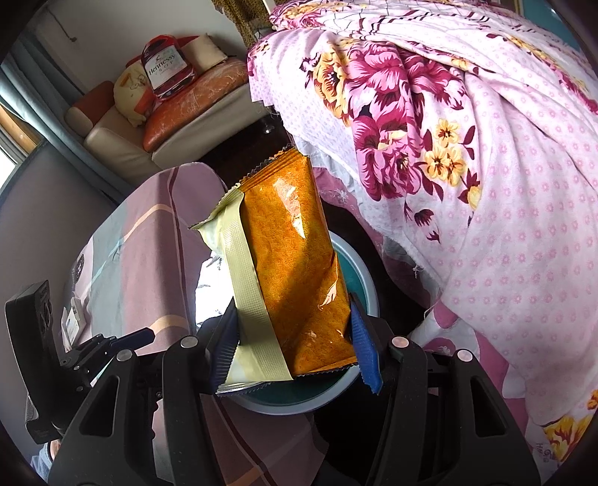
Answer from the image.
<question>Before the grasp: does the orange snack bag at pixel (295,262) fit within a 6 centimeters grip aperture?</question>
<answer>yep</answer>
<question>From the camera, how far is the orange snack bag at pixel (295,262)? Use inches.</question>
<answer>~4.2 inches</answer>
